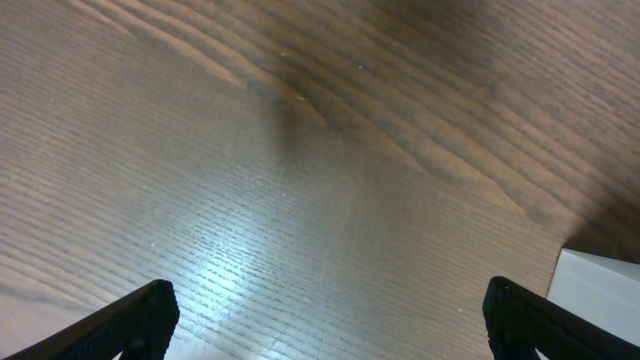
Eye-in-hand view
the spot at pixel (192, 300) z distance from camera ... 22.8 cm
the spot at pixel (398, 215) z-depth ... 23.1 cm
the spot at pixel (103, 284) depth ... 22.3 cm
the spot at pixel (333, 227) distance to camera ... 22.9 cm
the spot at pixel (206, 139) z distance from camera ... 21.6 cm
